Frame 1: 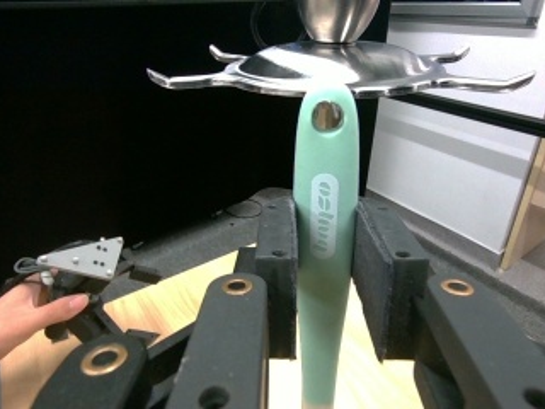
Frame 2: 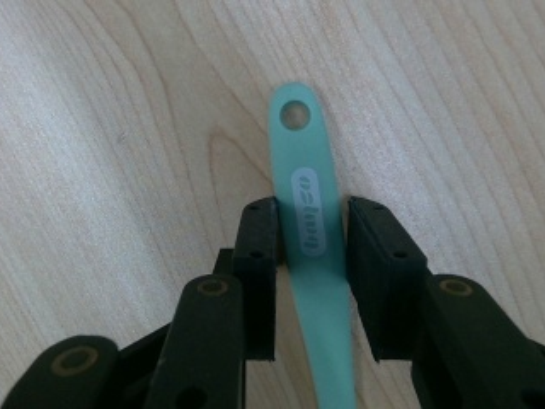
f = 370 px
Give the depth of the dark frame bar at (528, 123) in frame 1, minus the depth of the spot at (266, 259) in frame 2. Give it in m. 0.86 metres
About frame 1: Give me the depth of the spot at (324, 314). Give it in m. 0.12 metres
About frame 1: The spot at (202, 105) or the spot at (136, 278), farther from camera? the spot at (202, 105)
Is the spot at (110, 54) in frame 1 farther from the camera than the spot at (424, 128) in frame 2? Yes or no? yes
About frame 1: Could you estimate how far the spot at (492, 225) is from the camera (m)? 1.49 metres
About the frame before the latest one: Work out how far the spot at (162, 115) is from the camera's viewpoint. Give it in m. 1.45 metres
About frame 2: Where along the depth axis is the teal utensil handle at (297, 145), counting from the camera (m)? 0.10 metres
